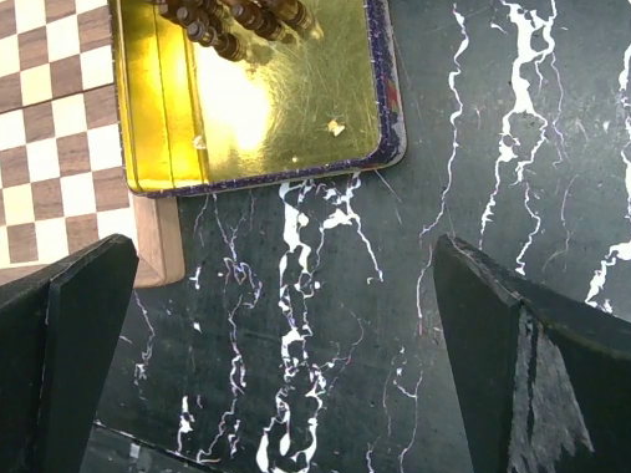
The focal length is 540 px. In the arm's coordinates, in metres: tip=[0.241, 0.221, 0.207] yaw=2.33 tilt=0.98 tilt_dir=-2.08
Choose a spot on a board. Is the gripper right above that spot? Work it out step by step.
Board: pixel (9, 194)
Where the gripper would land: (421, 225)
Gap right in the image ≈ -0.313 m
Gap up in the image ≈ 0.024 m
Image right, in the arm's axes = (cos(yaw), sin(yaw)) = (cos(2.33), sin(2.33)) = (-0.688, 0.725)
Image up, in the arm's axes = (-sin(yaw), cos(yaw)) = (-0.725, -0.688)
Move = gap right × image right + gap up × image up = -0.313 × (-0.688, 0.725) + 0.024 × (-0.725, -0.688) = (0.198, -0.243) m
Target = tip + move = (0.241, 0.221) + (0.198, -0.243) = (0.439, -0.022) m
Distance to move = √(0.198² + (-0.243)²) = 0.313 m
Lined up (within 0.02 m)? 0.313 ≥ 0.02, so no
